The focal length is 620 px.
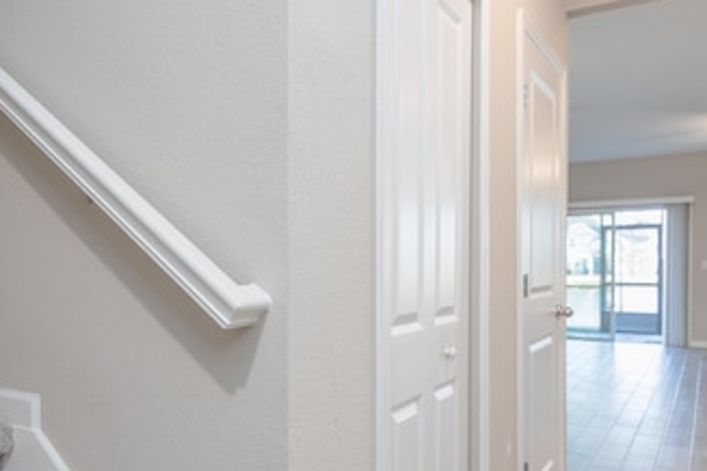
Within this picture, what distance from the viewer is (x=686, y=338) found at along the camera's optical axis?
9.67m

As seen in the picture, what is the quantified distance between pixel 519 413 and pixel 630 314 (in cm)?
913

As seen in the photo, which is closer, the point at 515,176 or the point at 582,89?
the point at 515,176

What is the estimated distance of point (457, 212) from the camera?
6.50 feet

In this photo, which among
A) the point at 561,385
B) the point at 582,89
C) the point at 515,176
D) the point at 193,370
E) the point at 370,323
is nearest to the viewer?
the point at 193,370

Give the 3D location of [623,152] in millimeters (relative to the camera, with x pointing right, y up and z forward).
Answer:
(3485, 1025, 9524)

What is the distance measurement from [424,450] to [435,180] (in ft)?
2.38

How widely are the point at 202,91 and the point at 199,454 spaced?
2.20 ft

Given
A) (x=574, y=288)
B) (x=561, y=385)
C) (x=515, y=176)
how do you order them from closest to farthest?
(x=515, y=176), (x=561, y=385), (x=574, y=288)

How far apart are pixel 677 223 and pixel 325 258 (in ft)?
32.1

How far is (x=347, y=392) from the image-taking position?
4.01 feet

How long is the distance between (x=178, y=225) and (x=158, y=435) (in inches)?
16.2

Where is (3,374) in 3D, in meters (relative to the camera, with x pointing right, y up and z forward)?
(-0.85, -0.34, 1.36)

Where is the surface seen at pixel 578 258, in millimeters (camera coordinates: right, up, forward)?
(3533, -462, 11197)

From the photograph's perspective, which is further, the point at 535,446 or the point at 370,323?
the point at 535,446

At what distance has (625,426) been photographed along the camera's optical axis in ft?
15.7

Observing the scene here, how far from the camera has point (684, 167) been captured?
9.71 metres

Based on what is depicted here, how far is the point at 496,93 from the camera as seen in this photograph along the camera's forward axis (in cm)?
228

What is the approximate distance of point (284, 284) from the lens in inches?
41.4

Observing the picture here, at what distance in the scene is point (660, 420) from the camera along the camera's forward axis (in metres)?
5.04

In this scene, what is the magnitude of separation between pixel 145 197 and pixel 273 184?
288mm

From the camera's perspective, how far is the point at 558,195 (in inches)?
128
